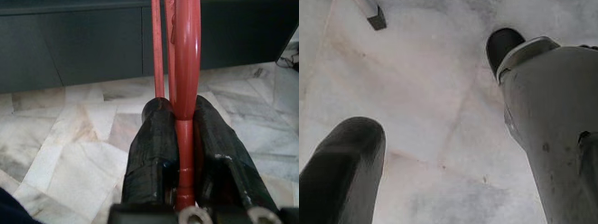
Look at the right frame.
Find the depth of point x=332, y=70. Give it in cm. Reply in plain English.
Point x=332, y=70 lies at roughly 65.8 centimeters from the camera.
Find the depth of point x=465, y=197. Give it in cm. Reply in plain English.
Point x=465, y=197 lies at roughly 69.0 centimeters from the camera.
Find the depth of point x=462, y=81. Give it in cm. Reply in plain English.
Point x=462, y=81 lies at roughly 64.0 centimeters from the camera.
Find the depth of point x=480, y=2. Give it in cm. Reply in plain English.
Point x=480, y=2 lies at roughly 60.8 centimeters from the camera.
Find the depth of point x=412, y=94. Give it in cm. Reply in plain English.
Point x=412, y=94 lies at roughly 65.4 centimeters from the camera.
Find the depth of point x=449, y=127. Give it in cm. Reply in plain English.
Point x=449, y=127 lies at roughly 66.1 centimeters from the camera.
